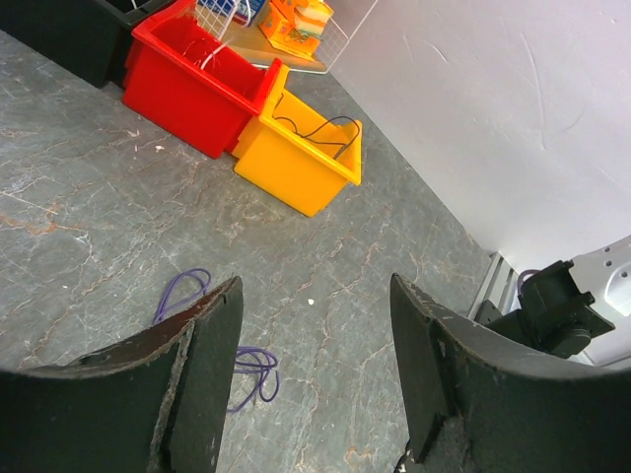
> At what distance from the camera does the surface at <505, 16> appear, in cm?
63.8 centimeters or so.
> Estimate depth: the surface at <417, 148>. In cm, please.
Its depth is about 76.8 centimeters.
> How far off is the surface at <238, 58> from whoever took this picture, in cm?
Approximately 47.0 centimeters.
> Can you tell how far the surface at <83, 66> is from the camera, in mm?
Looks like 342 millimeters.
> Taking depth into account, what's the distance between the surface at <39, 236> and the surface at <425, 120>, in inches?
They're about 26.3 inches apart.
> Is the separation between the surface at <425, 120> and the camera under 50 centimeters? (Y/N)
N.
